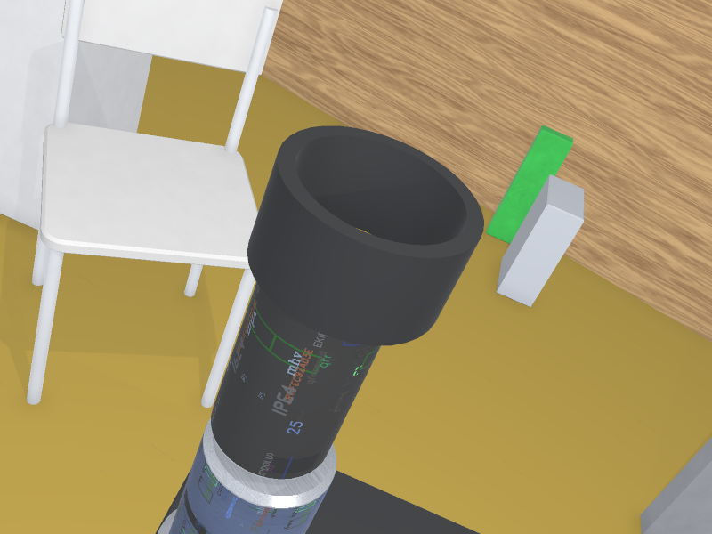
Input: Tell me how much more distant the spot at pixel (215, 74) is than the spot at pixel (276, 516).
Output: about 2.79 m
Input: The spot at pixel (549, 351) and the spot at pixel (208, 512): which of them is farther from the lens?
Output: the spot at pixel (549, 351)
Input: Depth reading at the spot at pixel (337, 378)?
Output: about 0.37 m
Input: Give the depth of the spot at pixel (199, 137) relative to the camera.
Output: about 2.81 m
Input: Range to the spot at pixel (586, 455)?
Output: about 2.22 m
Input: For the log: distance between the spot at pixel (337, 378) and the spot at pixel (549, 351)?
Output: about 2.25 m
